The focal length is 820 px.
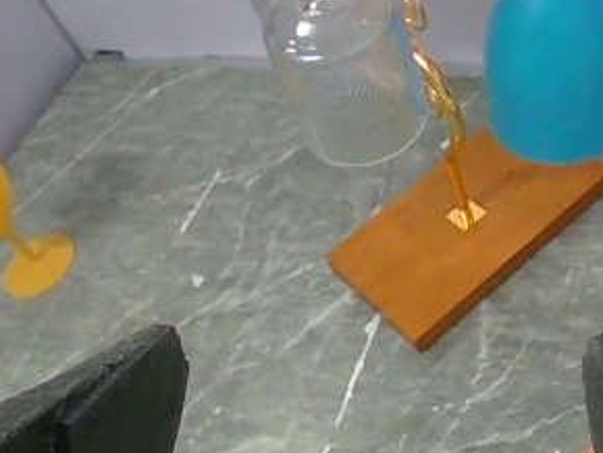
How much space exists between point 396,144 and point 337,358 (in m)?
0.262

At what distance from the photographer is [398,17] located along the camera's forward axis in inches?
15.20

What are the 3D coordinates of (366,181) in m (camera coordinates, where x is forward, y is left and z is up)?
(0.740, -0.060, 0.040)

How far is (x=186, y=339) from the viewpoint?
701mm

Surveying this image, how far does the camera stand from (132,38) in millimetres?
1015

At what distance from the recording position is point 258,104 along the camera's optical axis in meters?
0.867

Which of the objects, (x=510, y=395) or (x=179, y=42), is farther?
(x=179, y=42)

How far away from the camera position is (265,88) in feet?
2.882

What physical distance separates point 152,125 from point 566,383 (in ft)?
1.763

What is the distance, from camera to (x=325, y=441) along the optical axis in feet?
1.947

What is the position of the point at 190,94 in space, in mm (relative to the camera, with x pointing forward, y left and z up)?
(919, 118, 143)

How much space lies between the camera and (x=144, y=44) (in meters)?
1.018

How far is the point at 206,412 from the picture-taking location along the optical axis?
25.46 inches

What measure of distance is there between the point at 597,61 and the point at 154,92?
626 millimetres

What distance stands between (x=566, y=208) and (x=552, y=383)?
144 millimetres

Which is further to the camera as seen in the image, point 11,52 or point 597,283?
point 11,52

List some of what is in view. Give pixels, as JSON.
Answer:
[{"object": "blue plastic wine glass", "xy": [560, 55]}]

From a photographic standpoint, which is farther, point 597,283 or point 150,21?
point 150,21
